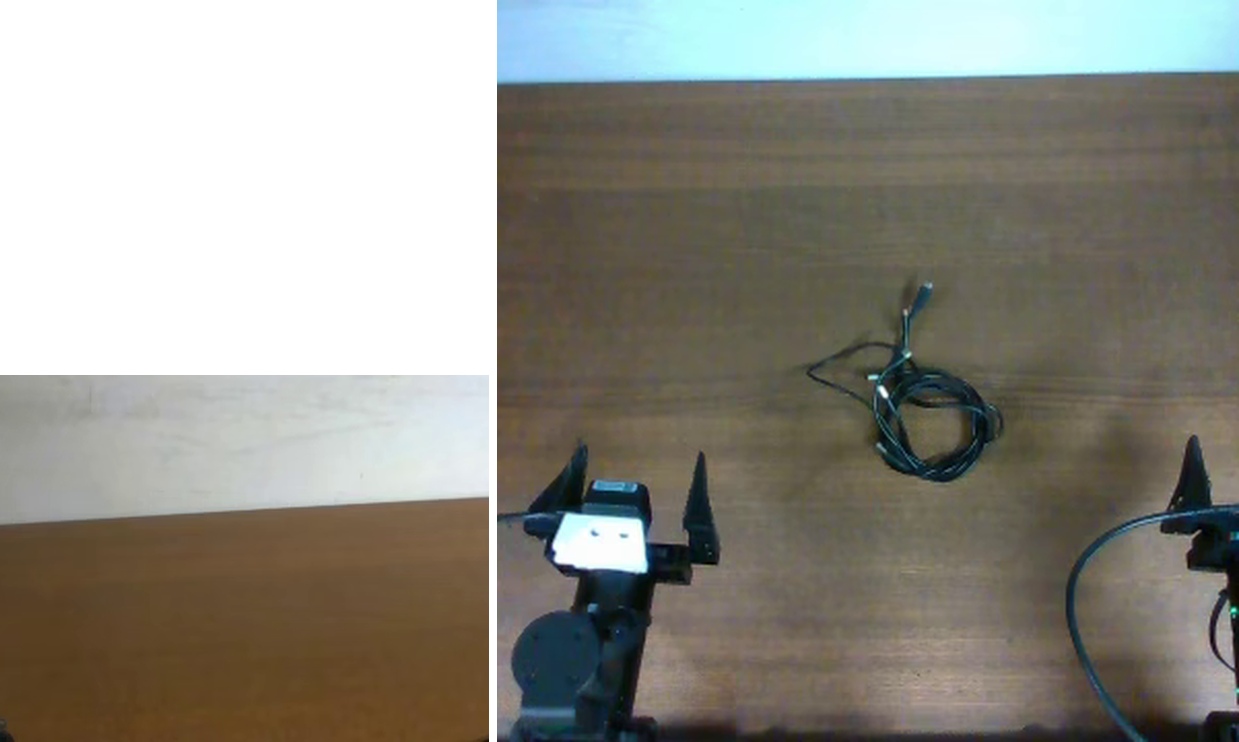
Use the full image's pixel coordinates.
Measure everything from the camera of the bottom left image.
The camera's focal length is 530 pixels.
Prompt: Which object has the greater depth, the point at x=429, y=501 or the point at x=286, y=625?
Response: The point at x=429, y=501.

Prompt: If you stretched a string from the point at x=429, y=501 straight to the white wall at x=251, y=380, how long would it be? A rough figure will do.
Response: About 10 inches.

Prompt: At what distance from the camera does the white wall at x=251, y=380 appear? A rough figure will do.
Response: About 22 inches.

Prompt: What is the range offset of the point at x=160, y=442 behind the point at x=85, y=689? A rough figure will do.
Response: About 9 inches.

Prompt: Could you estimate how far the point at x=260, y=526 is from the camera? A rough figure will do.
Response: About 23 inches.

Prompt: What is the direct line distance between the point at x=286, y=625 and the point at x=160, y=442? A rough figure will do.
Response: About 11 inches.

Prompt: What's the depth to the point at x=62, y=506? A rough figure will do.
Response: About 25 inches.

